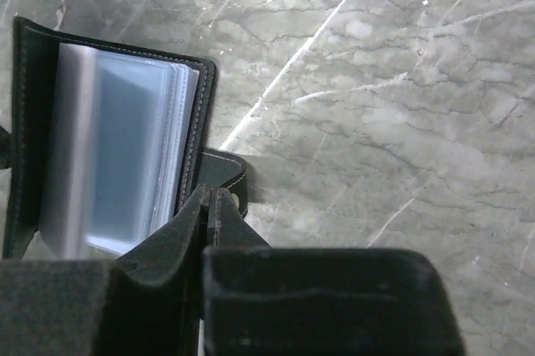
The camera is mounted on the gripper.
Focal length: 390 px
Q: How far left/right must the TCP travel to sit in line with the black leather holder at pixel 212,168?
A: 0.2 centimetres left.
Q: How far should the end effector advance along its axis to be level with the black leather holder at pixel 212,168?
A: About 3.1 centimetres.
